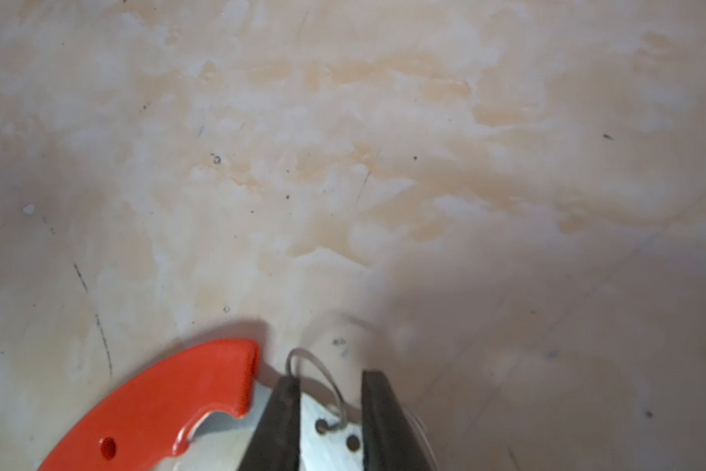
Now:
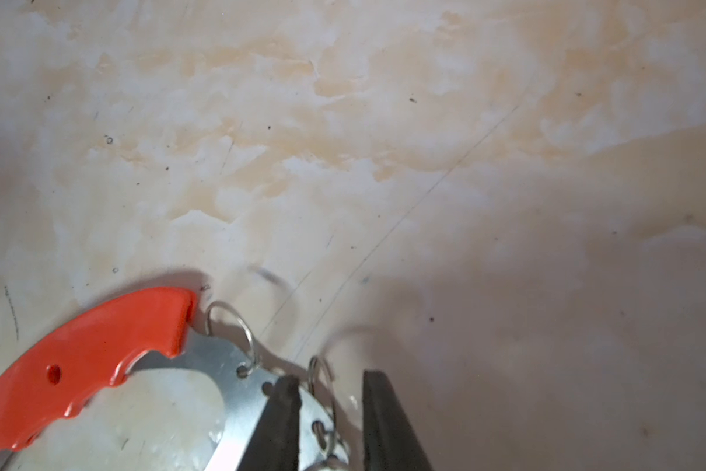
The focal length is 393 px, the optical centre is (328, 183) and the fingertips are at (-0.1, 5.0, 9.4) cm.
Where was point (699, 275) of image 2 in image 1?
out of view
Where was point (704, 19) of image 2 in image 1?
out of view
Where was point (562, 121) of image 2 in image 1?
out of view
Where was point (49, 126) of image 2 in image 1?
[146, 138]
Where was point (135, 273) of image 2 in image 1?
[251, 315]
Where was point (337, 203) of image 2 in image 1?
[509, 256]
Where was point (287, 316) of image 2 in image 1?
[447, 388]
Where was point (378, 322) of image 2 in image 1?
[573, 409]
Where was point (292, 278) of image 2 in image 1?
[452, 342]
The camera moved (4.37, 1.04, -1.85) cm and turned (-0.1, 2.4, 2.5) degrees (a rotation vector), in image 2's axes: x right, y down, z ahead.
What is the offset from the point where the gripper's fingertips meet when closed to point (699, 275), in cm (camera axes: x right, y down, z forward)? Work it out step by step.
Match in image 1: out of view, so can't triangulate
Estimated depth ≈ 9.8 cm
Right of the camera ≈ 9.2 cm
Down from the camera ≈ 2.1 cm
Offset = (right, down, depth) - fingertips = (9.2, 2.1, 9.8) - (-0.1, 5.0, 9.4) = (9.3, -2.9, 0.4) cm
Would closing now pinch that exact spot? no
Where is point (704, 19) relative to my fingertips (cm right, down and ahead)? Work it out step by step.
Match in image 1: out of view, so can't triangulate
Estimated depth ≈ 10.9 cm
Right of the camera ≈ 10.4 cm
Down from the camera ≈ -4.3 cm
Offset = (right, down, depth) - fingertips = (10.4, -4.3, 10.9) - (-0.1, 5.0, 9.4) = (10.5, -9.3, 1.5) cm
Would closing now pinch that exact spot? no
